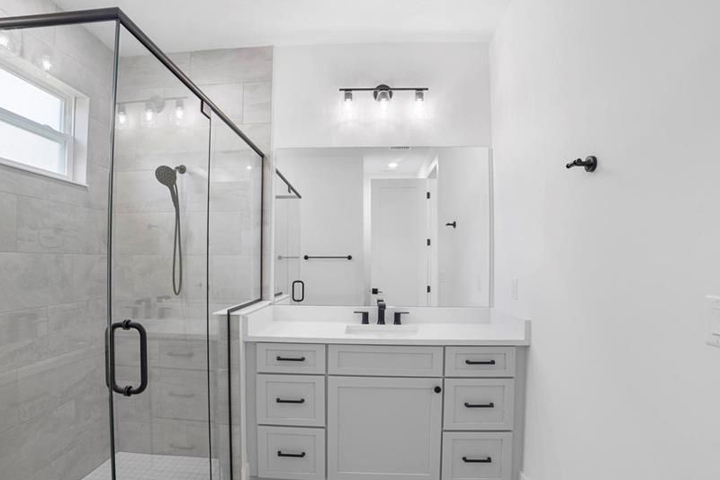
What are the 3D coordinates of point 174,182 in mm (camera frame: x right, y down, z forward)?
(-711, -218, 1519)

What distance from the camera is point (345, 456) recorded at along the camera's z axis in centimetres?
216

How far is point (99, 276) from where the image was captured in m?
1.39

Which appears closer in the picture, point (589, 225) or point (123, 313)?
point (123, 313)

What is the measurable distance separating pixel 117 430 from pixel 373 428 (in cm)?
133

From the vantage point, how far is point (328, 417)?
7.09 feet

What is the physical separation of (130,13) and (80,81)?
2.63 feet

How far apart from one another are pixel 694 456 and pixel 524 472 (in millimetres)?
1259

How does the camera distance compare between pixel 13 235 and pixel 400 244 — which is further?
pixel 400 244

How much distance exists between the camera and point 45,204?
1.76 m

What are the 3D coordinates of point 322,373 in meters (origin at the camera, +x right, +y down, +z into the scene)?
(-0.21, 0.72, 2.17)

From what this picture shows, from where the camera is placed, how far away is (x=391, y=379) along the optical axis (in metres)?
2.17

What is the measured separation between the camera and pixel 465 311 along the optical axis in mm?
2700

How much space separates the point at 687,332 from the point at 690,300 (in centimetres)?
8

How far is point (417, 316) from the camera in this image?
2707 millimetres

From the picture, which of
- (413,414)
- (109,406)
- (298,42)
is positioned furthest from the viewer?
(298,42)

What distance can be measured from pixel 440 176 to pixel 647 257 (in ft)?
5.34

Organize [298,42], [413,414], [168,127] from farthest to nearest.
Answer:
[298,42]
[413,414]
[168,127]

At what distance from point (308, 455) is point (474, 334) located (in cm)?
112

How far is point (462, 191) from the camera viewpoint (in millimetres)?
2730

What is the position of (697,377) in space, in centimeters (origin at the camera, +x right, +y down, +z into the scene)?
(82, 34, 103)

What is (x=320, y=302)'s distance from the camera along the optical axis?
2.70 metres

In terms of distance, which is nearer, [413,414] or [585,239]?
[585,239]
